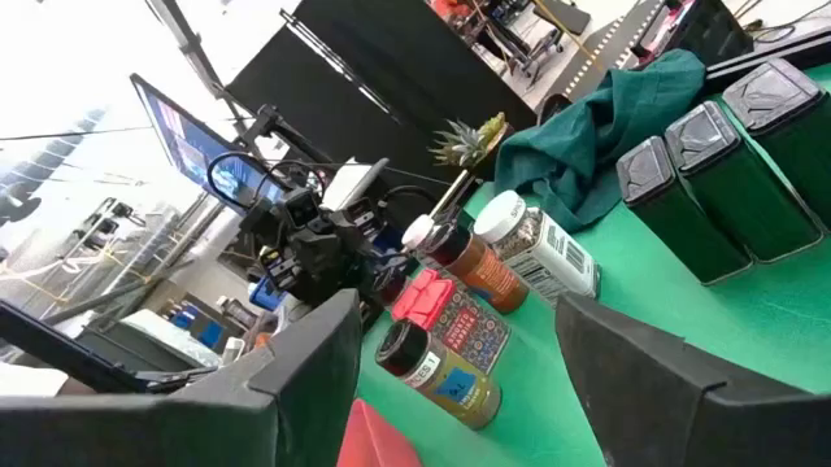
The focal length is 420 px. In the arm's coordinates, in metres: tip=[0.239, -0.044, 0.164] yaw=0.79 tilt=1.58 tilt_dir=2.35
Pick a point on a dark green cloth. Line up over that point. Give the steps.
Dark green cloth: at (558, 157)
Going straight down, the gripper lands: below the picture
Error right in the picture ~ 0.077 m
Error up in the picture ~ 0.350 m
Picture right, in the arm's axes = (cos(yaw), sin(yaw)) = (cos(0.79), sin(0.79)) = (0.704, 0.710)
Picture up, in the arm's axes = (-sin(yaw), cos(yaw)) = (-0.710, 0.704)
Move = error right * picture right + error up * picture up = 0.077 * (0.704, 0.710) + 0.350 * (-0.710, 0.704) = (-0.194, 0.301) m
Goal = tip + move = (0.239, -0.044) + (-0.194, 0.301) = (0.045, 0.257) m
Distance to move = sqrt((-0.194)**2 + 0.301**2) = 0.358 m
Lined up before moving (within 0.02 m)? 0.358 >= 0.02, so no
